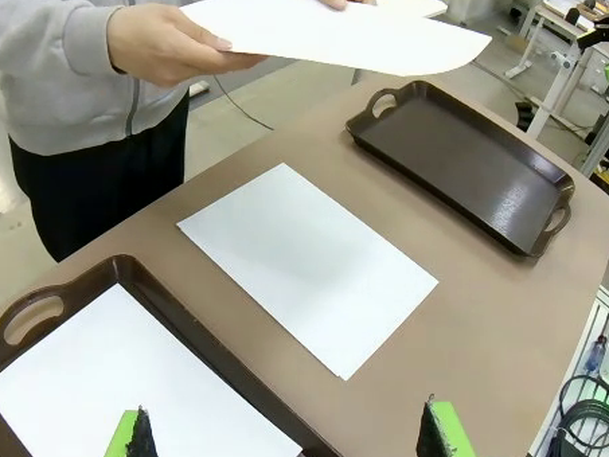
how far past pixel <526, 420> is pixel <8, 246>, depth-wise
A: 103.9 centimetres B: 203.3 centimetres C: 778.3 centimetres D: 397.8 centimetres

A: 103.9 centimetres

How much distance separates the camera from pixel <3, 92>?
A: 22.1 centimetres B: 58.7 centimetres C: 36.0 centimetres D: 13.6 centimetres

B: 58.7 centimetres

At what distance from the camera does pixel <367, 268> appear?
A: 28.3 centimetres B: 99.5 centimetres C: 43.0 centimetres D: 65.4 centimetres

D: 65.4 centimetres

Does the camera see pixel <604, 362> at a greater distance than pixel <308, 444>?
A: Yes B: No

A: Yes

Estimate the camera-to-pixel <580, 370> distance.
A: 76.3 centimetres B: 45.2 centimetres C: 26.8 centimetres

A: 76.3 centimetres

